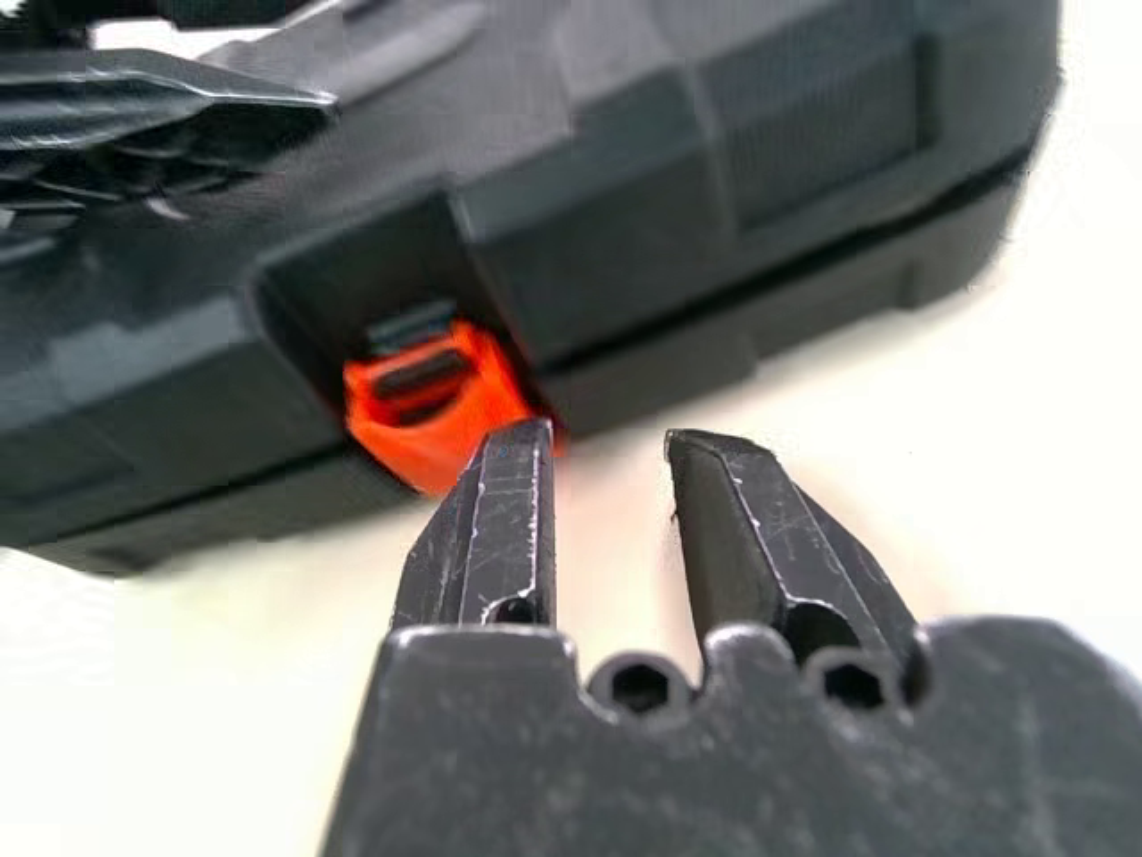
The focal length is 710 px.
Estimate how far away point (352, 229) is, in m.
0.10
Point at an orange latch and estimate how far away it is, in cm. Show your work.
Pixel: (425, 402)
Opposite edges: (364, 445), (510, 367)
Size in pixels = √((510 − 364)² + (445 − 367)²) = 166 px
Physical size ≈ 2.7 cm
Depth = focal length × physical size ÷ size in pixels = 710 × 2.7 ÷ 166 = 11.5 cm
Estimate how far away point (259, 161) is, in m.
0.12
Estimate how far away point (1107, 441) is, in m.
0.11
